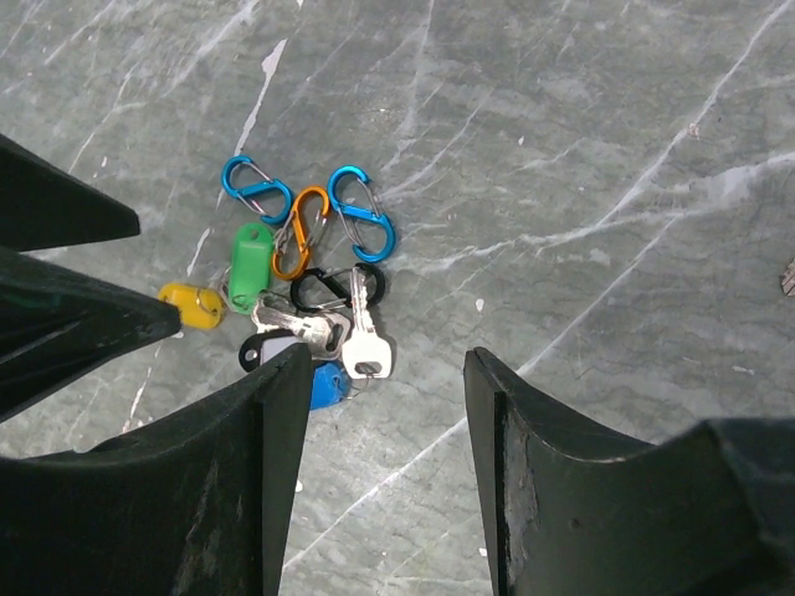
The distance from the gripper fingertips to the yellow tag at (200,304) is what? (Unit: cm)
16.5 cm
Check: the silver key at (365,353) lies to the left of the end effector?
Yes
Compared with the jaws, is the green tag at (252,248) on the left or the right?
Left
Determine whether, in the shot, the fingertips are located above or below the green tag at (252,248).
Below
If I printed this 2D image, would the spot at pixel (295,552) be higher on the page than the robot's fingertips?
No
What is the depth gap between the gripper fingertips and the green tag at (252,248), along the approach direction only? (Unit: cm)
10.2 cm
